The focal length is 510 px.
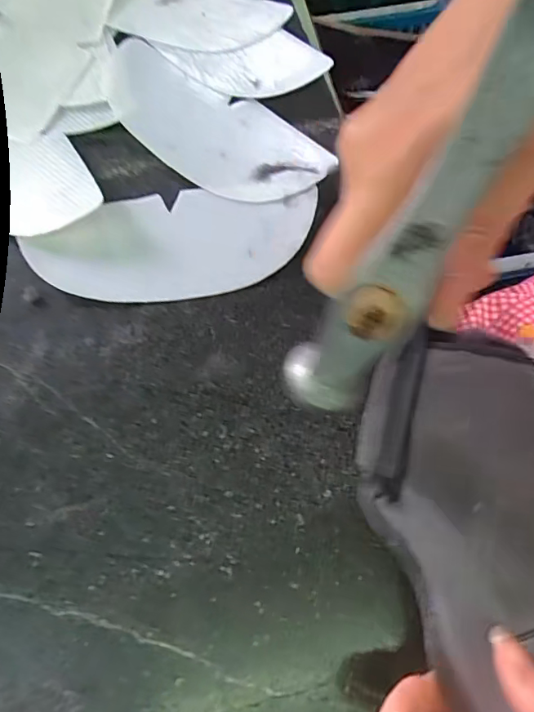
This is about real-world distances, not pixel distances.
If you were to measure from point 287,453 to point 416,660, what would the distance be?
10.2 centimetres

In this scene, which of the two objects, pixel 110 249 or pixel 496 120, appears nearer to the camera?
pixel 496 120

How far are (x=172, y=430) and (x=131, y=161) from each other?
0.561 feet

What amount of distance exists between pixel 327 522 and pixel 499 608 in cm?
7.6

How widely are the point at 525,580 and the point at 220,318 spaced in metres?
0.18

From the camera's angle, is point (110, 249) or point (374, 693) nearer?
point (374, 693)

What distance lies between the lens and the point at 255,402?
25.7cm

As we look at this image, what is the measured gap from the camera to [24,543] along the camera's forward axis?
232 mm

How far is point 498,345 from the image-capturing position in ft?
0.82

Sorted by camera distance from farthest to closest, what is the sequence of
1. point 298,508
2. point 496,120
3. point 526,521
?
point 298,508
point 526,521
point 496,120

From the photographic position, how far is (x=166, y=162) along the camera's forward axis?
0.31 metres

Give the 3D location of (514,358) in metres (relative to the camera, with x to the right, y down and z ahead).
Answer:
(0.119, 0.001, 0.246)

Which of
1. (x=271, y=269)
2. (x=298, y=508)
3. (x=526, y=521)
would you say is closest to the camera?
(x=526, y=521)

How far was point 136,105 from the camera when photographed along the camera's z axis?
1.043 ft

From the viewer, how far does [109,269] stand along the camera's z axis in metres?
0.28

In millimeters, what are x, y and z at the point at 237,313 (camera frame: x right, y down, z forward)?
(-16, -23, 275)

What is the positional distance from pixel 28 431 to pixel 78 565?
69mm

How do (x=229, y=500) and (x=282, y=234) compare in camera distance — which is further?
(x=282, y=234)

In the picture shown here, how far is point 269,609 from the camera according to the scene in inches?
8.78

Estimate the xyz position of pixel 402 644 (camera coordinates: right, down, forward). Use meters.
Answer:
(0.058, 0.123, 0.217)

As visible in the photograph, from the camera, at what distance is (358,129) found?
0.17 m

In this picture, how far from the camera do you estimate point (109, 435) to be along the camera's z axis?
251 mm

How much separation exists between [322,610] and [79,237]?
230 mm
